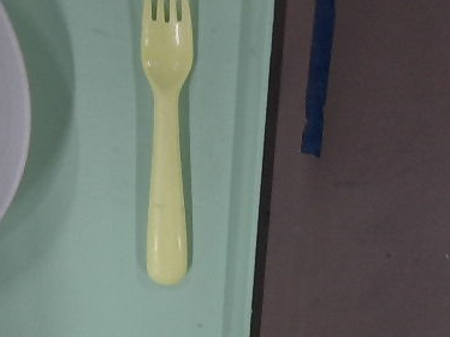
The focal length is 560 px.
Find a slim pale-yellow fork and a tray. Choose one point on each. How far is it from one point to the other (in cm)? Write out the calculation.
Slim pale-yellow fork: pixel (167, 35), depth: about 26.8 cm
Tray: pixel (53, 312), depth: about 31.6 cm
Difference across the image: about 15.5 cm
Depth difference = 31.6 - 26.8 = 4.8 cm
Distance = sqrt(difference across the image^2 + depth difference^2) = sqrt(15.5^2 + 4.8^2) = 16.2 cm
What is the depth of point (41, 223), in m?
0.302
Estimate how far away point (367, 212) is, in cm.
29.4
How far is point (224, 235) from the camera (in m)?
0.300
